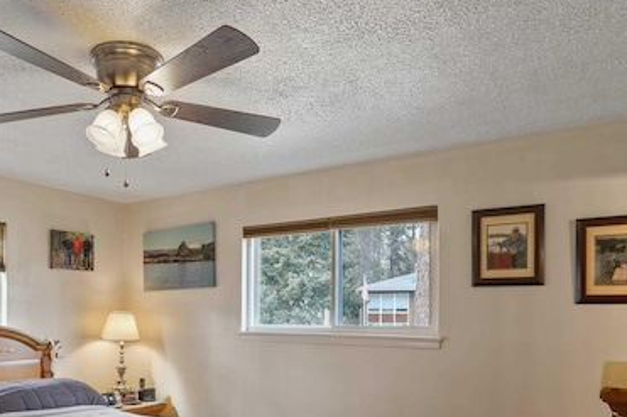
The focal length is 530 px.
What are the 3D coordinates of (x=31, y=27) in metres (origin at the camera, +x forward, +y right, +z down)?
(1.70, -0.93, -0.59)

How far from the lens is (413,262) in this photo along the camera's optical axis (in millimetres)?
3428

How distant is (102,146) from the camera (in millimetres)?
1839

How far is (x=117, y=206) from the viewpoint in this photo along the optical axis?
4495 mm

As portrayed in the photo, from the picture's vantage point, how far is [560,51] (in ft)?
7.01

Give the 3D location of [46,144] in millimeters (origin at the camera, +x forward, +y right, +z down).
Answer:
(2915, -1533, -372)

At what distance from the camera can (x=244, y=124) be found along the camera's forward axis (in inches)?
77.3

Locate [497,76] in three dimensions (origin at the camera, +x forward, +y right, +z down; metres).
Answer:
(2.33, 0.72, -0.51)

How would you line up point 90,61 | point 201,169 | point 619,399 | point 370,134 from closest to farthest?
point 619,399 < point 90,61 < point 370,134 < point 201,169

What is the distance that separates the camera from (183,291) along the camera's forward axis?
4.17 m

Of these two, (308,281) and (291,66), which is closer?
(291,66)

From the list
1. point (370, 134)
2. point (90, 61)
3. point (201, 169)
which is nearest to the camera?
point (90, 61)

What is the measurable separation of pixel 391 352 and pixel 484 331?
55cm

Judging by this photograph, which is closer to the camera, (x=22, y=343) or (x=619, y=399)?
(x=619, y=399)

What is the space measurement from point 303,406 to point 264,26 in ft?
8.47

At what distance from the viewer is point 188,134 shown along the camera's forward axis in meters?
2.84

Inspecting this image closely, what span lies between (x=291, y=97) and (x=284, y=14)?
2.23 ft

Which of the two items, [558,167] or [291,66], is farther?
[558,167]

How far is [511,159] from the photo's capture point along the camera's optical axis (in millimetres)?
3160

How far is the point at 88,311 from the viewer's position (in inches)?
160

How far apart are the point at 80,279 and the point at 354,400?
2347 mm

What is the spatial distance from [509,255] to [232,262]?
6.24 feet

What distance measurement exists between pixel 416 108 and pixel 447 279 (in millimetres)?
1093
